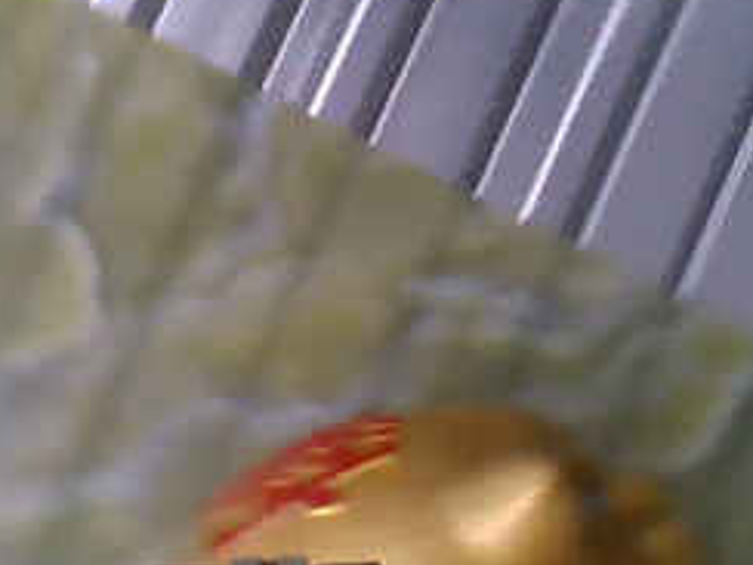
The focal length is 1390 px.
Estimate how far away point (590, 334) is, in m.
0.471
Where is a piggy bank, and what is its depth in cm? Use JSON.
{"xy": [455, 492], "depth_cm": 36.3}
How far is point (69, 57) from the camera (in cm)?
44.2
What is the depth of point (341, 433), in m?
0.393
